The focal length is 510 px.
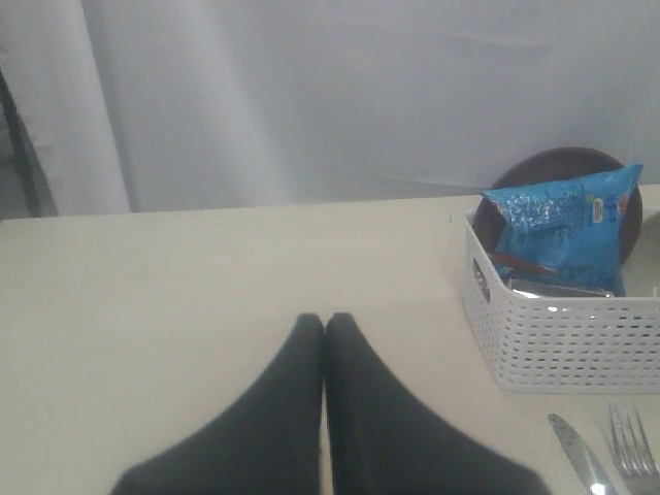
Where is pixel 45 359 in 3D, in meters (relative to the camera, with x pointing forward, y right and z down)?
(0.414, -0.228, 0.109)

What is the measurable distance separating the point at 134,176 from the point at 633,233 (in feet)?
2.222

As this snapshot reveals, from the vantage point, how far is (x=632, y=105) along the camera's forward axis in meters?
0.842

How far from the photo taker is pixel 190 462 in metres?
0.057

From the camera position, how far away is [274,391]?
80 mm

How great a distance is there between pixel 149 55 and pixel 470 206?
491 mm

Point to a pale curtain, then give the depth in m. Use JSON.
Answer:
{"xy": [310, 93], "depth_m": 0.787}

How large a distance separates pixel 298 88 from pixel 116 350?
19.43 inches

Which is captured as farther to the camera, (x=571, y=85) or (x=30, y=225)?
(x=571, y=85)

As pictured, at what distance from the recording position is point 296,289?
501 millimetres

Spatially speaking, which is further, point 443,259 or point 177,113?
point 177,113

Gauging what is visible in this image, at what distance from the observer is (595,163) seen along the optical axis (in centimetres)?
41.2

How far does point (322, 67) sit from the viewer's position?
76.9 centimetres

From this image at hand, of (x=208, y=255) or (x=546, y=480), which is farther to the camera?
(x=208, y=255)

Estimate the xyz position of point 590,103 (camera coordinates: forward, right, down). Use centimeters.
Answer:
(83.9, 42.9, -19.8)

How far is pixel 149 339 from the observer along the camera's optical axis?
1.430ft

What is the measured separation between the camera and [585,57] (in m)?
0.801

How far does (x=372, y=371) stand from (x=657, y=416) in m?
0.373
